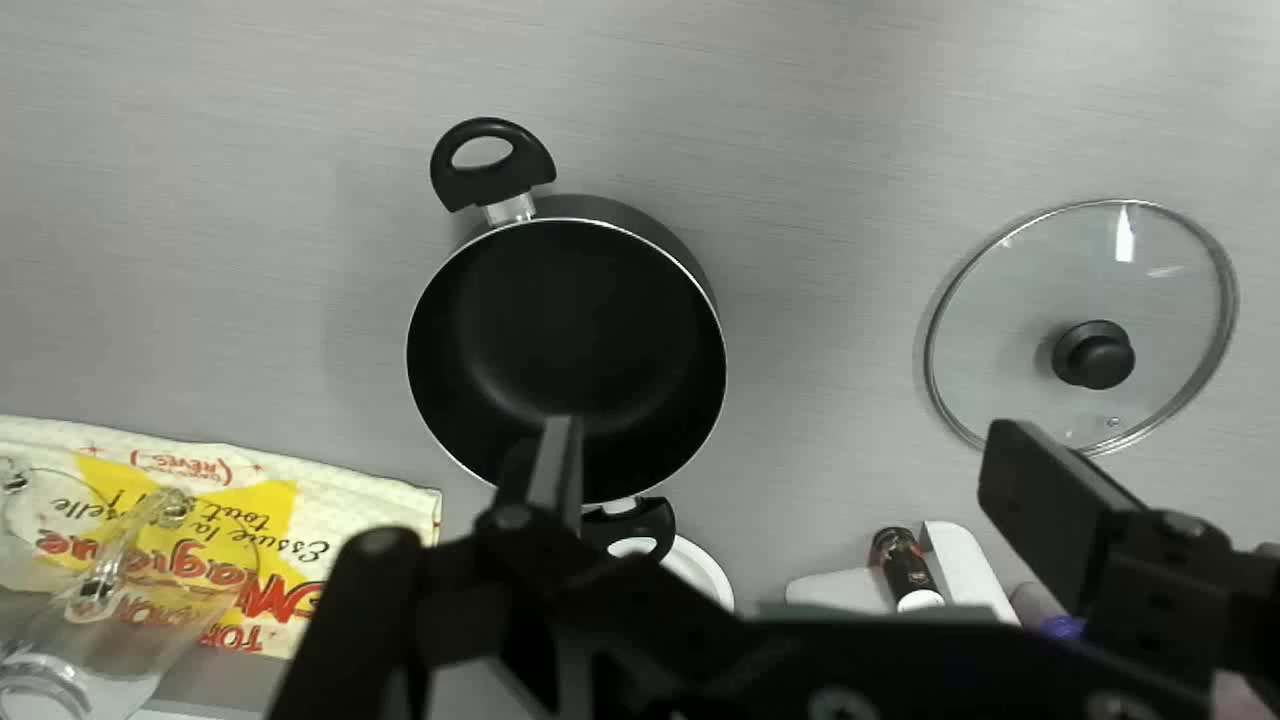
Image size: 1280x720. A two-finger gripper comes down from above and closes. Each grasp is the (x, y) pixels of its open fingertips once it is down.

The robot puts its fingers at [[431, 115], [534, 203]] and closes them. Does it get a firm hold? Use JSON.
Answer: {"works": false, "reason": "finger_hits_object"}

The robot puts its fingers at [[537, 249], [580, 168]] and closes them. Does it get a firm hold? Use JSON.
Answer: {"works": true}

